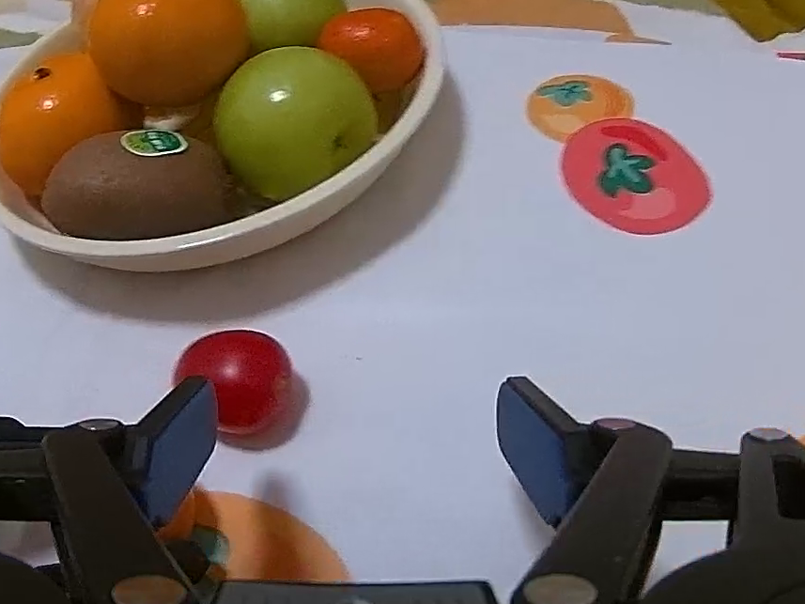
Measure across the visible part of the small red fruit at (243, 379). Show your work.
Actual size: about 3.1 cm
Edges: (203, 337), (278, 417)
Apparent size = sqrt((278 - 203)^2 + (417 - 337)^2) = 110 px
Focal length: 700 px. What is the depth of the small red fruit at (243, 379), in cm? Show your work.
Distance = focal length * actual size / apparent size = 700 * 3.1 / 110 = 19.7 cm
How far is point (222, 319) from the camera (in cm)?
22.8
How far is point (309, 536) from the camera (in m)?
0.176
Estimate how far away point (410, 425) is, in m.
0.196
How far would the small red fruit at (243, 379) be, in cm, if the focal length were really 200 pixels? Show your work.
Distance = focal length * actual size / apparent size = 200 * 3.1 / 110 = 5.6 cm
